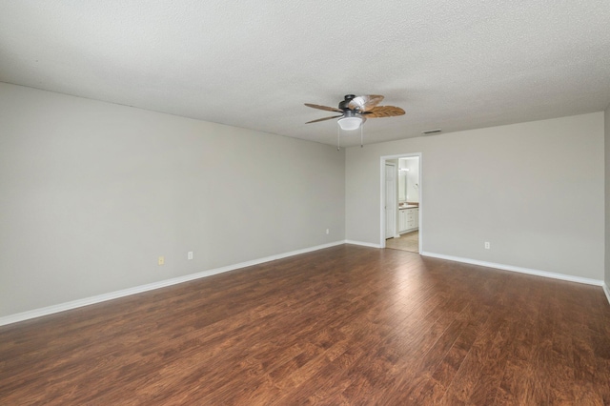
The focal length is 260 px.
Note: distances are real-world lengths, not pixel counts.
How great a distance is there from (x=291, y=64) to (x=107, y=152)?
2652 mm

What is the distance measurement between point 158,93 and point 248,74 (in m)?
1.27

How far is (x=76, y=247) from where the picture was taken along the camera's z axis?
10.2 ft

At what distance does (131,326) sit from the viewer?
105 inches

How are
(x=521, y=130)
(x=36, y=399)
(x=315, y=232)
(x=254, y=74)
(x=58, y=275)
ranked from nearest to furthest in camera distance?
(x=36, y=399) < (x=254, y=74) < (x=58, y=275) < (x=521, y=130) < (x=315, y=232)

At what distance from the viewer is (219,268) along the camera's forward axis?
4426 mm

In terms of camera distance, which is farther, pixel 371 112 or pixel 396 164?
pixel 396 164

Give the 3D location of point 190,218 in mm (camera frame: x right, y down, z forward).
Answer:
(-1788, 245, 4070)

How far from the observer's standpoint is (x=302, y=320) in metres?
2.77

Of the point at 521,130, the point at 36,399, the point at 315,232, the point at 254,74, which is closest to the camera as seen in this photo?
the point at 36,399

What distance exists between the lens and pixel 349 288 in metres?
3.68

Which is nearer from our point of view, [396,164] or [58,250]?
[58,250]

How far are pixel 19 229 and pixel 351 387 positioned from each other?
3.64 metres

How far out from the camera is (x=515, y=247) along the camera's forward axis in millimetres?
4457

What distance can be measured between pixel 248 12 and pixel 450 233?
5127 mm

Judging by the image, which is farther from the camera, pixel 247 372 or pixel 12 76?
pixel 12 76

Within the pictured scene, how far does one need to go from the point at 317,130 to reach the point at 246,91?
2019 mm

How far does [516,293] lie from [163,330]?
4329 mm

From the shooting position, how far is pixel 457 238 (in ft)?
16.7

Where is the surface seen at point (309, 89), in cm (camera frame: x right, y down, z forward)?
(5, -125, 287)

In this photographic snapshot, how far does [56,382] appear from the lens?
1875mm

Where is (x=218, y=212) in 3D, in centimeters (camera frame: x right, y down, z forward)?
(-145, 15, 441)

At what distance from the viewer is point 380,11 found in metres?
1.63
